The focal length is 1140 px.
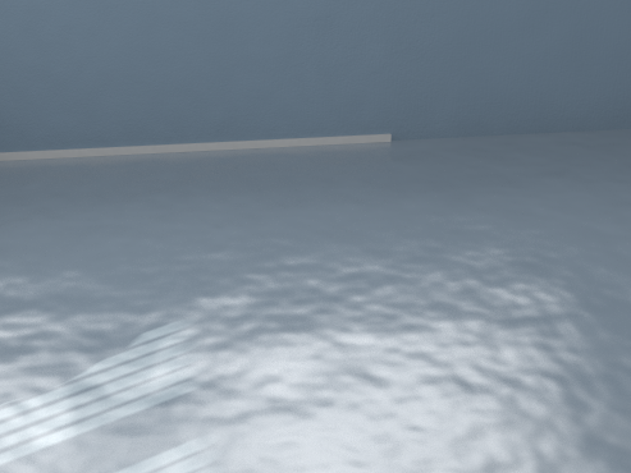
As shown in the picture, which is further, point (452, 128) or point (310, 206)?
point (452, 128)

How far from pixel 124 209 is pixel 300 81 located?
1472 mm

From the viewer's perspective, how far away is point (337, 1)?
273 inches

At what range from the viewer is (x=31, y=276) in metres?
5.70

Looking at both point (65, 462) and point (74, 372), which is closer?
point (65, 462)

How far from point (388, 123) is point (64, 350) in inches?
120

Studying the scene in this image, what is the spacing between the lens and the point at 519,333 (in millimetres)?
5384

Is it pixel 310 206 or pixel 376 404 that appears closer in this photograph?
pixel 376 404

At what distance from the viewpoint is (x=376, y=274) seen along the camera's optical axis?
5.84m

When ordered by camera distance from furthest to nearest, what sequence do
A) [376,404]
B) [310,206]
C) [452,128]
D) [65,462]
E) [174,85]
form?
[452,128] → [174,85] → [310,206] → [376,404] → [65,462]

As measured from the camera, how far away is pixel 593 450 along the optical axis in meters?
4.62

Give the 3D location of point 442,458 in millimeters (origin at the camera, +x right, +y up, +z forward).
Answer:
(492, -863, 4541)

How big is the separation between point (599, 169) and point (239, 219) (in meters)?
2.34

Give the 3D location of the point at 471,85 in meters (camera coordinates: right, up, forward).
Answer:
(1.01, 0.99, 7.38)

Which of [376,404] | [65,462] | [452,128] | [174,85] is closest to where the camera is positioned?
[65,462]

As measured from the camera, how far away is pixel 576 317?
5525 mm

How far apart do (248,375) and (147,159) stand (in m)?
2.46

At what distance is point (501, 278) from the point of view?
5.85 m

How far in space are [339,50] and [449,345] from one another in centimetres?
251

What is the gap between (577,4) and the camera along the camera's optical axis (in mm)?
7259

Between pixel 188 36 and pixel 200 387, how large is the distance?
2727 mm

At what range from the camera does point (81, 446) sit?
14.8 ft

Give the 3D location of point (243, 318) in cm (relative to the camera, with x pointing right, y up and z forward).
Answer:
(-34, -39, 541)
